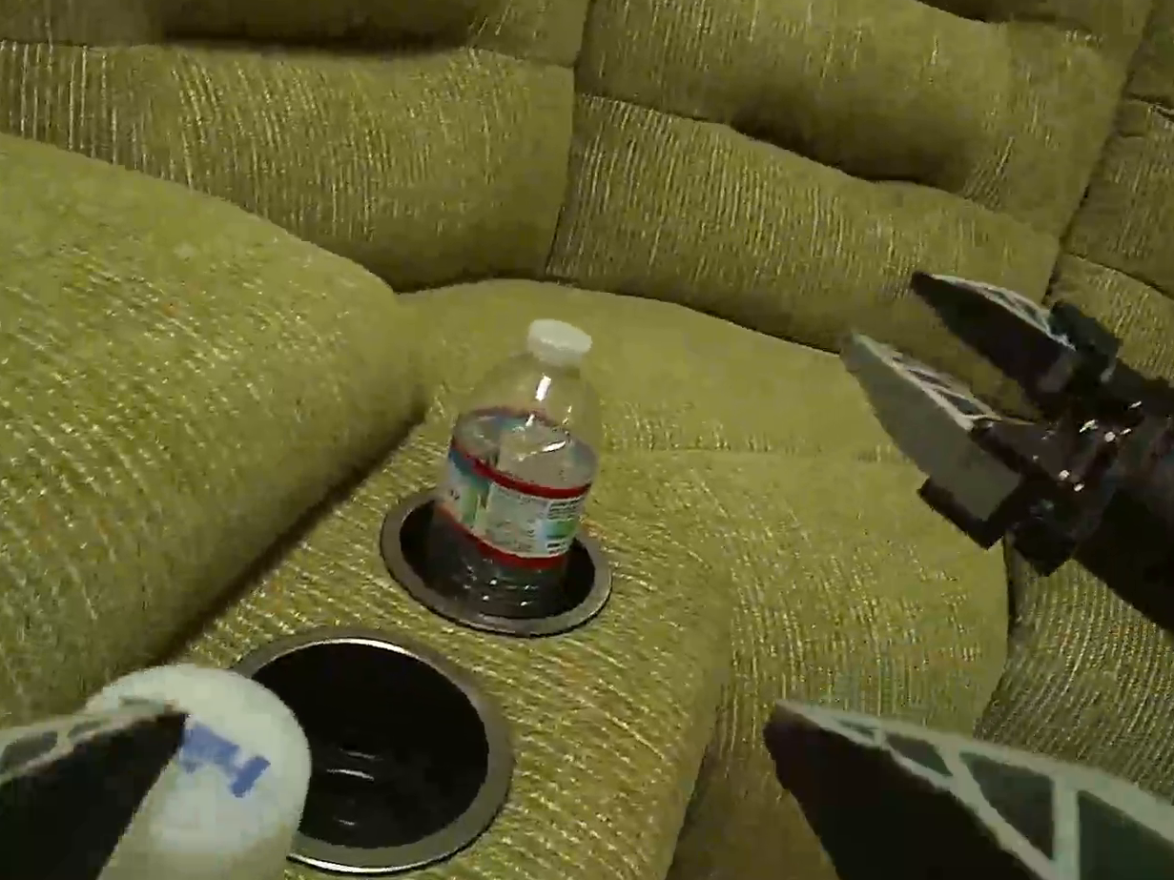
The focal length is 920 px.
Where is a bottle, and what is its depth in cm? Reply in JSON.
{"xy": [530, 427], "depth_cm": 37.9}
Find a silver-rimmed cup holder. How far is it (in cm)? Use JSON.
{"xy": [403, 729], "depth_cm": 36.1}
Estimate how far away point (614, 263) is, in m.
1.00
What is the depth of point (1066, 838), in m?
0.07
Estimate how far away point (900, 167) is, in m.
1.02
